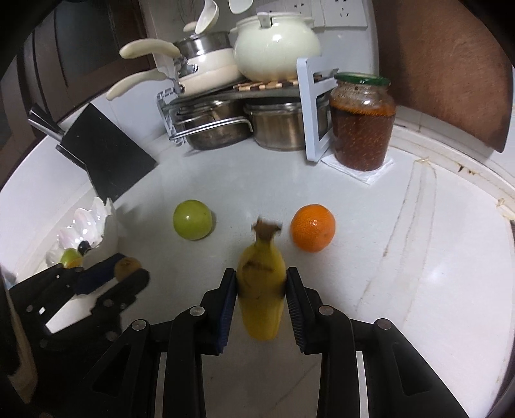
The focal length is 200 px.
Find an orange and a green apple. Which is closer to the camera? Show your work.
Orange: at (313, 225), depth ≈ 17.3 cm
Green apple: at (192, 215), depth ≈ 21.3 cm
Depths: 17.3 < 21.3
Closer: orange
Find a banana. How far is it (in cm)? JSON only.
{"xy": [261, 267], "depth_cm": 10.0}
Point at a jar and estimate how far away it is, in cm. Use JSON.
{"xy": [362, 105], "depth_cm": 19.7}
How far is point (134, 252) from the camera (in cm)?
24.5
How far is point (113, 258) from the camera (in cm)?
13.4
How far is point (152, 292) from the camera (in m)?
0.194
